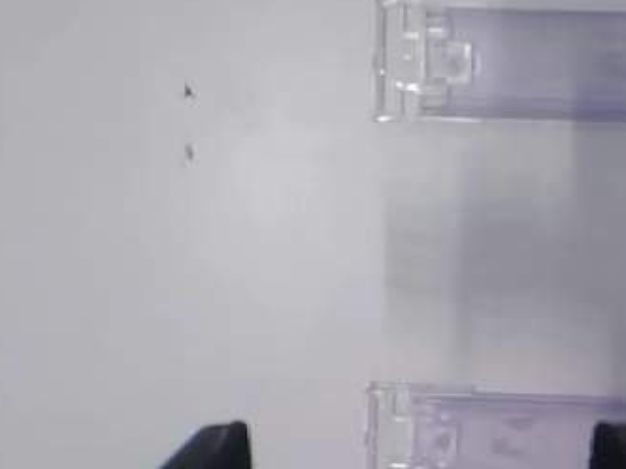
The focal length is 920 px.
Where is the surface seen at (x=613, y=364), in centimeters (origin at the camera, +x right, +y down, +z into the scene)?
(10.1, 4.4, 30.3)

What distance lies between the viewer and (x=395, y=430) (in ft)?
1.041

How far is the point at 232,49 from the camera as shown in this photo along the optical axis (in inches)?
12.12

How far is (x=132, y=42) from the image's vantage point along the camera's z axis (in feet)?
1.025

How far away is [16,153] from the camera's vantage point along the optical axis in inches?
12.74

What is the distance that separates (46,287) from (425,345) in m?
0.131

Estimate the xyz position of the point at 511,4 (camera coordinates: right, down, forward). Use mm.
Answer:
(64, -74, 293)

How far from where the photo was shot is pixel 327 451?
0.322 metres

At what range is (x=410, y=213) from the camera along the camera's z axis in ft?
1.007

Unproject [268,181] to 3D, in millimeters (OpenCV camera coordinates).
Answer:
(-15, -18, 312)

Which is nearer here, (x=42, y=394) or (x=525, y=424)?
(x=525, y=424)

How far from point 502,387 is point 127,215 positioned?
0.140 m

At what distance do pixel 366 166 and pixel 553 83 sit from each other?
6.7cm

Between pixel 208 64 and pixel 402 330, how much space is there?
0.358ft

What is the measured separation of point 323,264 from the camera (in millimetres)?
313

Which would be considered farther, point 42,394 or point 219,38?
point 42,394

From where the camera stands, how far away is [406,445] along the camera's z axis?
1.041 ft

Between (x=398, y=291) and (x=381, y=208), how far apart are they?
29 mm

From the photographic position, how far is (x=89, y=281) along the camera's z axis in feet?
1.069

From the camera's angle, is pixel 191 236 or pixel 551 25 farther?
pixel 191 236

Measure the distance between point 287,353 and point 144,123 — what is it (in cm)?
9.1
